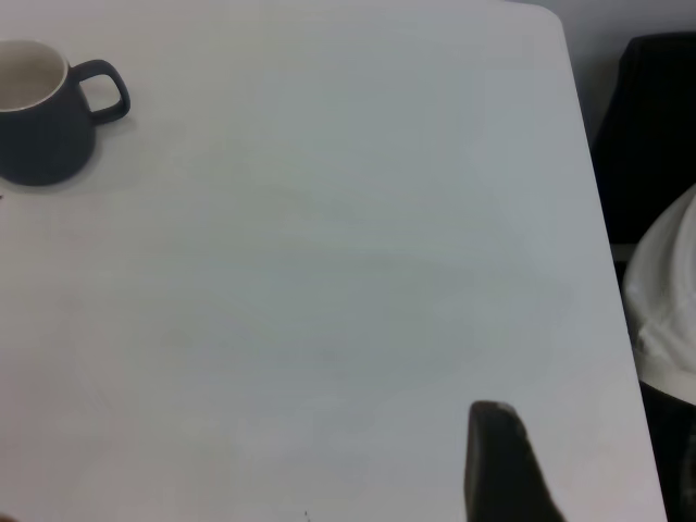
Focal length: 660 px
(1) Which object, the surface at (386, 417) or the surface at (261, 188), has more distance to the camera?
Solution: the surface at (261, 188)
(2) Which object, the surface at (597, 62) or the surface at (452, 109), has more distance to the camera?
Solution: the surface at (597, 62)
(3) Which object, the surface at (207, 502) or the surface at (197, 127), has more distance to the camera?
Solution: the surface at (197, 127)
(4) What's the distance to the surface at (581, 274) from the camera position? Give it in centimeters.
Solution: about 55.7 centimeters
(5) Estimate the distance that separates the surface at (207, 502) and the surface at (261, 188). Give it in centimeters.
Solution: about 26.2 centimeters
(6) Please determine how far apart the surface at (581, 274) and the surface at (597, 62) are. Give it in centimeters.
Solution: about 36.5 centimeters
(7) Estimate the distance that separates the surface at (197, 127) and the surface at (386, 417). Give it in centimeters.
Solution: about 31.2 centimeters
